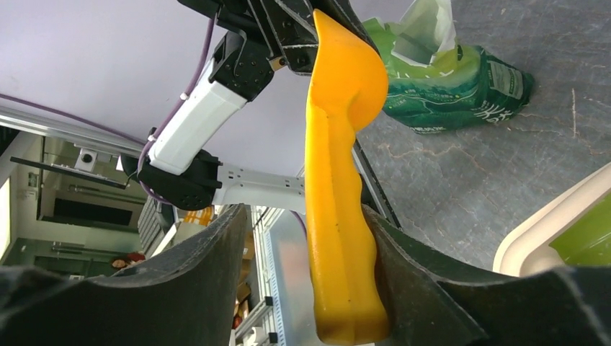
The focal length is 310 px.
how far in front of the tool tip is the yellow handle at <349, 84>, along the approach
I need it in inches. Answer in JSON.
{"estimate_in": 2.3}
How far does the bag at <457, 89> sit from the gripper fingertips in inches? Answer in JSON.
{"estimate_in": 13.4}
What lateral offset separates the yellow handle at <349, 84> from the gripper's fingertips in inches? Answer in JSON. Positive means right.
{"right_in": 1.0}
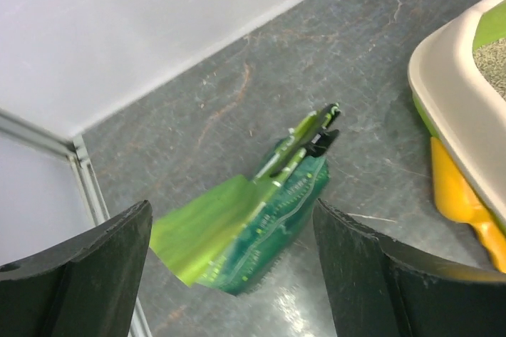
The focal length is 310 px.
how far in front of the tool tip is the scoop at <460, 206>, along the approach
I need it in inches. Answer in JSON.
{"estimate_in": 4.7}
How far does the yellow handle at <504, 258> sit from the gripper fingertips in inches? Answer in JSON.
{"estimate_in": 15.9}
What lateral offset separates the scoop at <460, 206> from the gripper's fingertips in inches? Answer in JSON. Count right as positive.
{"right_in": 11.0}
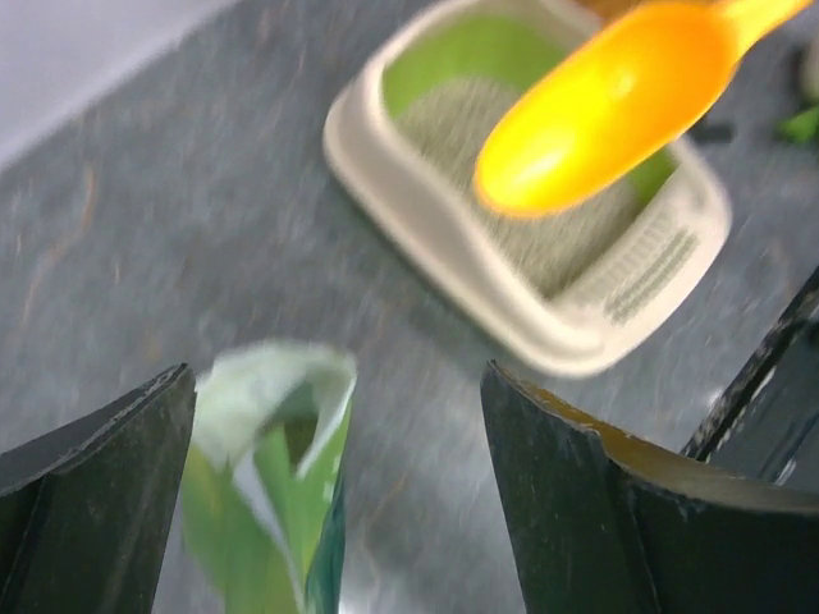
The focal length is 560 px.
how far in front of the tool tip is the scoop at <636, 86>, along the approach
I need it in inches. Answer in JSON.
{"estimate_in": 6.1}
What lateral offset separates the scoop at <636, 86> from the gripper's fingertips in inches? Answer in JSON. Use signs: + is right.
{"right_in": 5.3}
